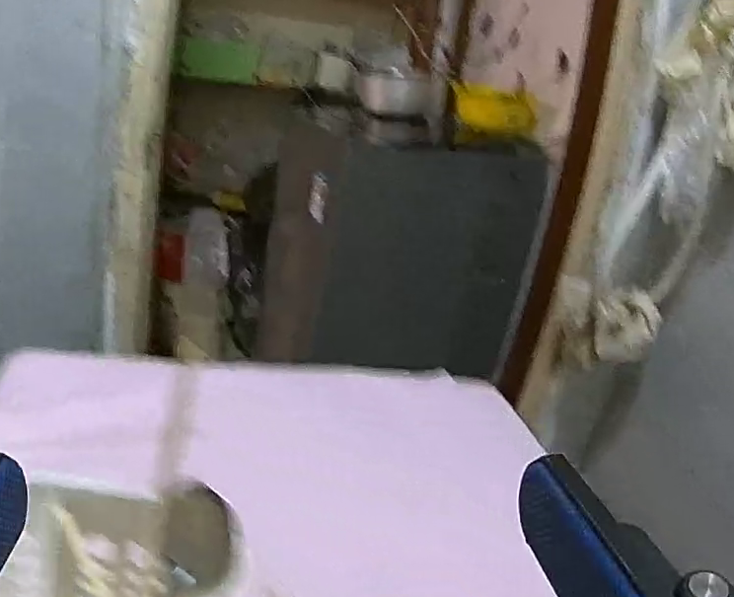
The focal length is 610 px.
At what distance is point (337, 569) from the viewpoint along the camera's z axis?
1.141ft

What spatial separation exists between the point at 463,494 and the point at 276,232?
1264mm

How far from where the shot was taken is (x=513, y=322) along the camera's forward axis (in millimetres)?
1453

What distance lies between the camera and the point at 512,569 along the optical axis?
379 mm

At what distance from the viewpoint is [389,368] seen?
1376 mm

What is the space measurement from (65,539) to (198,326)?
5.342 ft

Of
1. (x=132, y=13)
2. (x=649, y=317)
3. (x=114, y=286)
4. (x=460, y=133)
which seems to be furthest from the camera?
(x=460, y=133)

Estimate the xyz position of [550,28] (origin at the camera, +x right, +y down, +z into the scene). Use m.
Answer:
(0.470, -0.649, 1.338)

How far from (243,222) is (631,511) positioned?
138.5cm

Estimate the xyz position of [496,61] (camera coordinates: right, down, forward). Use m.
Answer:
(0.385, -0.663, 1.610)

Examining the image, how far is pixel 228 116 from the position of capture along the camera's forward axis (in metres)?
1.92

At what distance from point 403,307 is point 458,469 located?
2.810 feet

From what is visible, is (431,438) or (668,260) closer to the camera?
(431,438)

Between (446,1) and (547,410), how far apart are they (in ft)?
4.71

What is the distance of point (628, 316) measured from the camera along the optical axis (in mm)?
849

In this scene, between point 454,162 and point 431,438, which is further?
point 454,162

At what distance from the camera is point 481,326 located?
142.1cm

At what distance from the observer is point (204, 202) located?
6.220 feet

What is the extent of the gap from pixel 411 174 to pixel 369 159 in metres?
0.10

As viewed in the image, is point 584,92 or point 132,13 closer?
point 132,13

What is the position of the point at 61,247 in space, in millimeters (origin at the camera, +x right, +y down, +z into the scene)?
(-403, -68, 733)

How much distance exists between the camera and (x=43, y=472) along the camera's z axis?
1.121 feet

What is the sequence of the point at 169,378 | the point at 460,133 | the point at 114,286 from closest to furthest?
the point at 169,378, the point at 114,286, the point at 460,133
